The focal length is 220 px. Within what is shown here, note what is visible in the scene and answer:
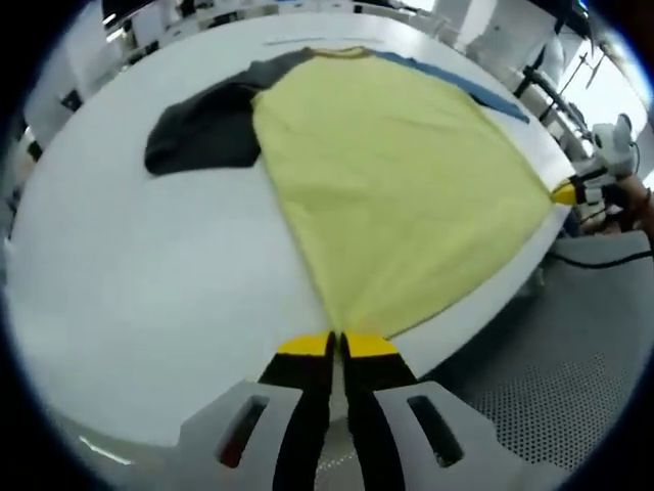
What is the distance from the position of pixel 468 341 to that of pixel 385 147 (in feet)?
0.599

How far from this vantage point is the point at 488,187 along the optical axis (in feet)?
0.623

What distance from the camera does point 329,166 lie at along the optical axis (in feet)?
0.569

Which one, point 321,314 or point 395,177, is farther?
point 395,177

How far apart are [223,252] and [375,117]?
7.89 inches

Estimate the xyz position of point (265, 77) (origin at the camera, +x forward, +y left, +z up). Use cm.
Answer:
(22.4, 9.5, 22.3)

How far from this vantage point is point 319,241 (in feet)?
0.482

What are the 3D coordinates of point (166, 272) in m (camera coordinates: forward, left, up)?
(0.126, 0.127, -0.024)

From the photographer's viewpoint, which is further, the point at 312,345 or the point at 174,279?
the point at 174,279

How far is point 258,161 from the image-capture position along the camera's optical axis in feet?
0.559

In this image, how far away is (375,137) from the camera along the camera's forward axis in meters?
0.193

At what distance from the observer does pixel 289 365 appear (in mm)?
75

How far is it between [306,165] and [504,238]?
0.661 ft

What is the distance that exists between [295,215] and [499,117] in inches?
17.45

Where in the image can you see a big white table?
(123, 266)

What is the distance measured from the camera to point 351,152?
0.595 feet

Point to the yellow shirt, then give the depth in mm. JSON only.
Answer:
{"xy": [388, 194], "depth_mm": 168}

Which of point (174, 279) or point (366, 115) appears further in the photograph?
point (366, 115)

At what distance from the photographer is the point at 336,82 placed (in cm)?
23.2
